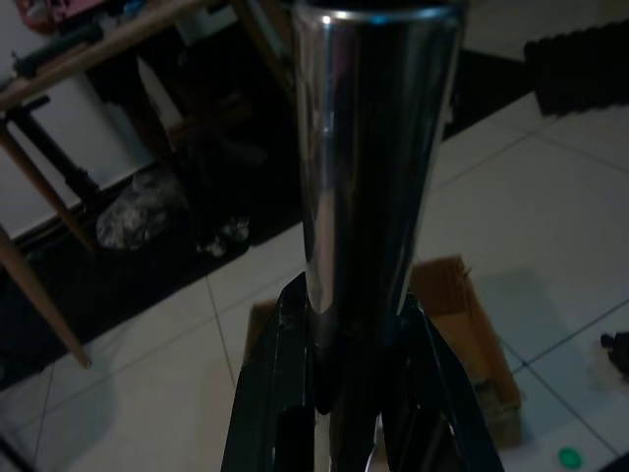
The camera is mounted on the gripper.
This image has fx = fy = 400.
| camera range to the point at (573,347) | 64.1 centimetres |
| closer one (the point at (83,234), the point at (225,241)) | the point at (225,241) |
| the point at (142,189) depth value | 131.1 centimetres |
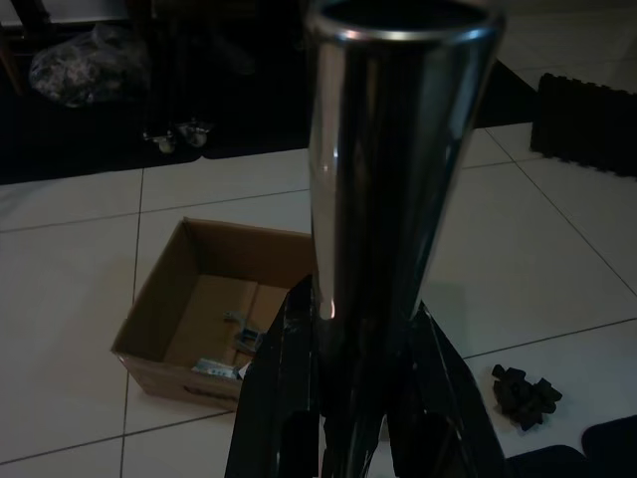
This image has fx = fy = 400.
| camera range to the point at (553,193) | 97.1 centimetres |
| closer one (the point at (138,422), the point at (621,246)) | the point at (138,422) |
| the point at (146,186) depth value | 96.1 centimetres |
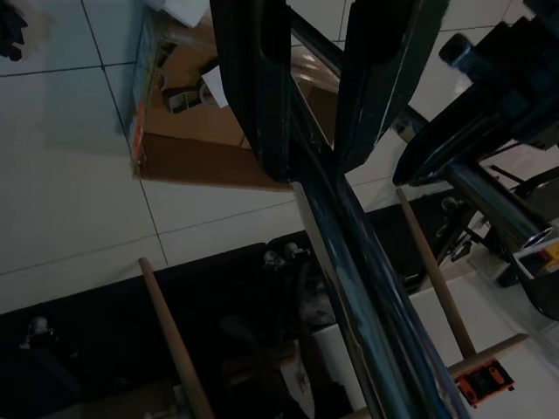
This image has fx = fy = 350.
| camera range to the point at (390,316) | 7.9 centimetres |
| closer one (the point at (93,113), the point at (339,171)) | the point at (339,171) |
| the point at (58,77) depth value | 62.6 centimetres |
